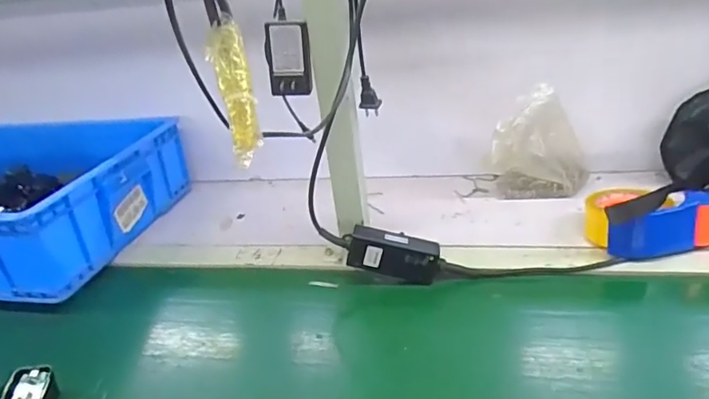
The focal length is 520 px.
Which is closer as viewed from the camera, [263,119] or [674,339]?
[674,339]

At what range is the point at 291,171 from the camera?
1049 mm

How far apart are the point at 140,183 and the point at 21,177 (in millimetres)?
353

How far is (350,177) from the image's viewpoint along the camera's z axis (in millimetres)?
671

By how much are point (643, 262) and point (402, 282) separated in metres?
0.306

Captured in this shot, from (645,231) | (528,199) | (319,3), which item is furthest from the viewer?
(528,199)

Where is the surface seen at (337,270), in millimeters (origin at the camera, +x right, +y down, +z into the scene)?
(-24, 100, 735)

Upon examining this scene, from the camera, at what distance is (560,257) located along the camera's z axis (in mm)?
697

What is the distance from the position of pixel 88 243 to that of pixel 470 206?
1.928 ft

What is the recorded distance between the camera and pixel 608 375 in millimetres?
526

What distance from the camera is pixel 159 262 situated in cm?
81.3

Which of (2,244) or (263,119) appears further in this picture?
(263,119)

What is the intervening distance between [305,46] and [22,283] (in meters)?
0.509

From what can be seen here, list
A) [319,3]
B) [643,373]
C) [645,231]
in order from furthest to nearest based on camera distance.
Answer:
1. [645,231]
2. [319,3]
3. [643,373]

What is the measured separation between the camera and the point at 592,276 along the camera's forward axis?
67.0cm

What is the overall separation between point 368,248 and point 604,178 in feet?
1.520

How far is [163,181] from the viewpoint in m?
0.951

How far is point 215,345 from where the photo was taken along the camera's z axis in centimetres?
63.5

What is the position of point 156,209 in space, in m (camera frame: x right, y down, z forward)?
(-0.355, 0.018, 0.932)

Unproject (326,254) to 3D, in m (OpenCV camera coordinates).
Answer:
(-0.040, 0.081, 0.759)

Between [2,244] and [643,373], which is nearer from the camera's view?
[643,373]

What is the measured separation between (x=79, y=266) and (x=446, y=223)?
545mm

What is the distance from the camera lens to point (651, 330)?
0.586 m
